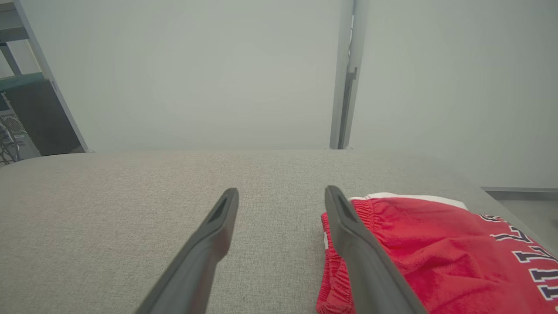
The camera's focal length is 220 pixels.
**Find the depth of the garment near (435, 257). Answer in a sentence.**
The range from the camera to the garment near (435, 257) is 16.2 centimetres.

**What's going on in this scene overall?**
Two dark gripper fingers point out over a wide, light grey surface, with a bunched-up red piece of fabric lying to the right. Behind the surface are plain pale panels with a vertical strip between them, and some darker items show at the far left.

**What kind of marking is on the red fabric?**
It has dark lettering with white outlines near the right edge of the photo.

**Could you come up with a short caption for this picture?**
A robot gripper reaches over a pale surface toward a crumpled piece of clothing.

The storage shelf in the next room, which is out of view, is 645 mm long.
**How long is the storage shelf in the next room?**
645 mm

